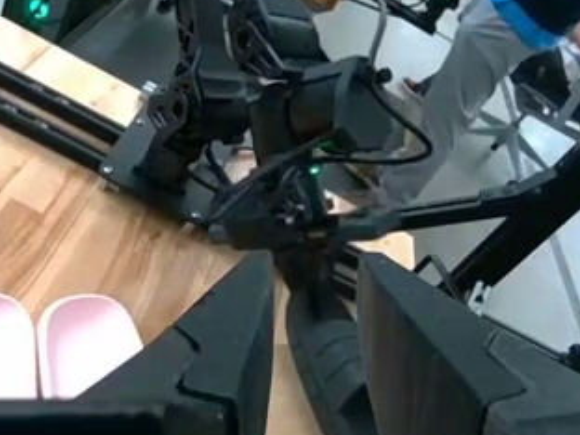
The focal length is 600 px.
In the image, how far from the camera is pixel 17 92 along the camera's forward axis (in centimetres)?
68.7

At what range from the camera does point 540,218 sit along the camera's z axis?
62.9 cm

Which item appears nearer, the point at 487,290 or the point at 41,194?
the point at 41,194

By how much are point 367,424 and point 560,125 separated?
10.484 feet

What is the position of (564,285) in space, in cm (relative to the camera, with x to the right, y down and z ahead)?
(127.5, 31.3, 285.9)

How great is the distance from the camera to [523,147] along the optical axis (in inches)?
133.25

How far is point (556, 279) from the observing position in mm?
2874

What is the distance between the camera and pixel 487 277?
69.0cm

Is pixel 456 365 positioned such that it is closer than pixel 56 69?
Yes

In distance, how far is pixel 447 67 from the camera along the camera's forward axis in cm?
218.8

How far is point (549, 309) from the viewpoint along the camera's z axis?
2652mm

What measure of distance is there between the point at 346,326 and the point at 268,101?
0.217m

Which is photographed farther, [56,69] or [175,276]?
[56,69]

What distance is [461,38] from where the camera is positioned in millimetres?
2112

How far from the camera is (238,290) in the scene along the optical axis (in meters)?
0.088

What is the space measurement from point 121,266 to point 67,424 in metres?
0.592

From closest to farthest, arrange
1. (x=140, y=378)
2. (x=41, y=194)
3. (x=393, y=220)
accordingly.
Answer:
(x=140, y=378) → (x=393, y=220) → (x=41, y=194)

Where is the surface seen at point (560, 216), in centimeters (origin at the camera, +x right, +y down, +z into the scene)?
(27.5, -0.2, 62.1)

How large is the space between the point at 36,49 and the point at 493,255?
0.627 metres

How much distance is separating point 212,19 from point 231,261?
10.49 inches

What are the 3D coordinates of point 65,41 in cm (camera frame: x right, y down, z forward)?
(-74.8, -58.7, 195.4)

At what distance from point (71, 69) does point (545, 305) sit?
95.22 inches

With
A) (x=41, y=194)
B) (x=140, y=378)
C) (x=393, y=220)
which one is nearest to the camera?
(x=140, y=378)
